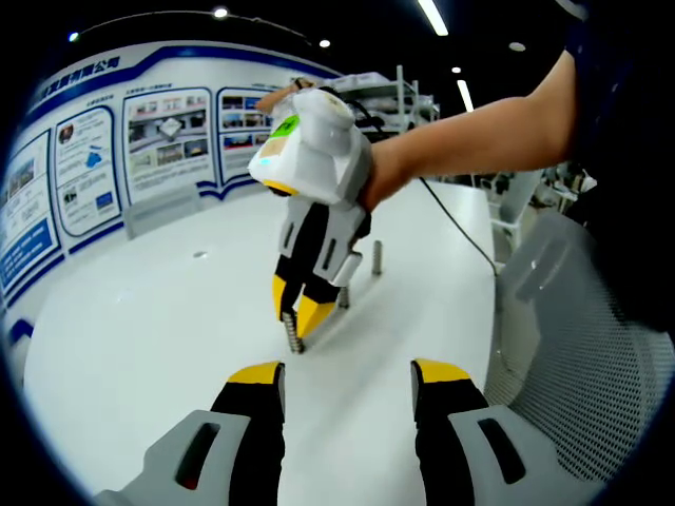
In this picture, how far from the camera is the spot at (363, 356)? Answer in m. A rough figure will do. Approximately 0.22 metres.
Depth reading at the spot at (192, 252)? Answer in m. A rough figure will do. Approximately 0.48 metres.
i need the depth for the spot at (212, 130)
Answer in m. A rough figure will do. Approximately 1.68 metres.
